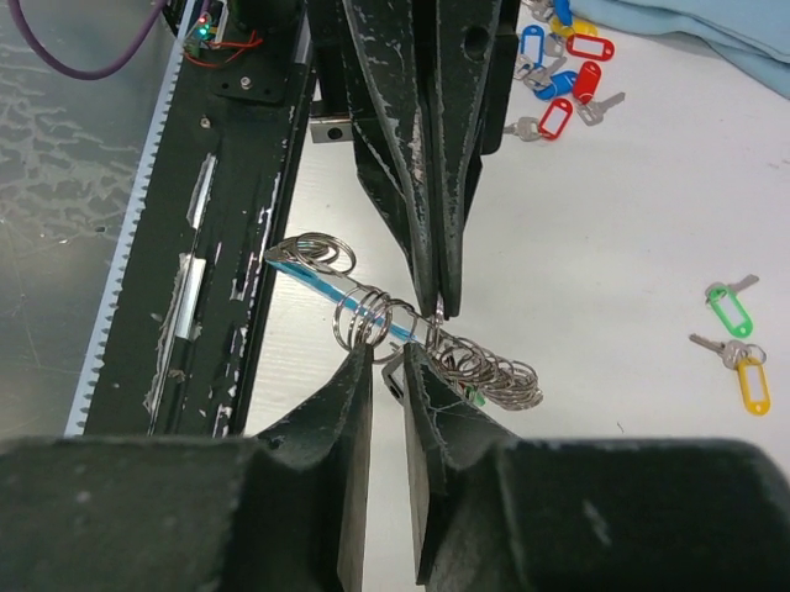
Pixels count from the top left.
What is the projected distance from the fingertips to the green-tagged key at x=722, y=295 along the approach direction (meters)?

Estimated 0.187 m.

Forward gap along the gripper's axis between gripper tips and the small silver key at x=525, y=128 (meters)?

Around 0.329 m to go.

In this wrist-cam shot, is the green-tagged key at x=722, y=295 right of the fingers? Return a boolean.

true

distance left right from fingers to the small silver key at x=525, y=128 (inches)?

Something like 5.0 in right.

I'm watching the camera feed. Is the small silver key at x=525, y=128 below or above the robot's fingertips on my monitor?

In the camera image, the small silver key at x=525, y=128 is above the robot's fingertips.

